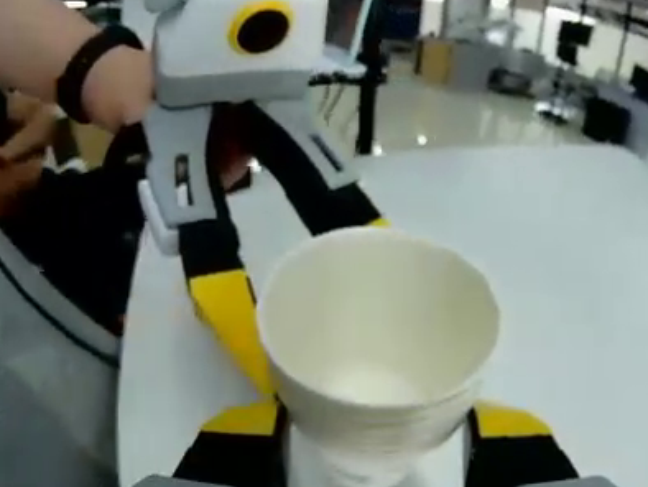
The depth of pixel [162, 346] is 273mm.
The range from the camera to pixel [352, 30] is 430mm.
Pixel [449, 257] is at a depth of 115mm.
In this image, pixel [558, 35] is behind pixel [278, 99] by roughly 2880mm.
